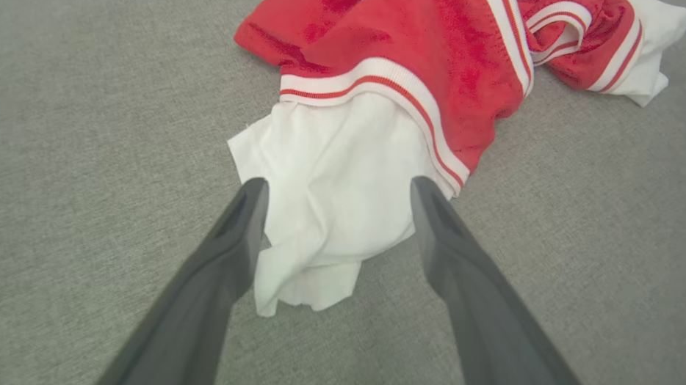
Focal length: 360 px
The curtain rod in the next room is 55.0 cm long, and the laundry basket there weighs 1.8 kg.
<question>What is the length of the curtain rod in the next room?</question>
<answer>The curtain rod is 55.0 cm long.</answer>
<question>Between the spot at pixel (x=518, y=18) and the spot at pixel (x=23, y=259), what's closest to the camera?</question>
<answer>spot at pixel (x=23, y=259)</answer>
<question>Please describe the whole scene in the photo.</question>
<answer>A crumpled red garment with white fabric parts and red-and-white striped bands lies on a plain grey surface. Two dark gripper fingers reach in from the bottom of the view, on either side of a white part of the garment.</answer>
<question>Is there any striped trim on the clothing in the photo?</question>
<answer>Yes, the clothing has striped trim.</answer>
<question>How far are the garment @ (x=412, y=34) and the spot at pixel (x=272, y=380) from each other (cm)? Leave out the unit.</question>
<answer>16.4</answer>
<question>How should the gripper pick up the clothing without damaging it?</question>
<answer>Pinch a fold gently, then lift slowly.</answer>
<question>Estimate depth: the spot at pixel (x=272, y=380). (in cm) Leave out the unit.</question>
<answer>14.9</answer>
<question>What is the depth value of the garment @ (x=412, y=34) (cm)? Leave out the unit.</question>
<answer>16.6</answer>
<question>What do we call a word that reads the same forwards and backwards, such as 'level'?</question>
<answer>Such a word is called a palindrome.</answer>
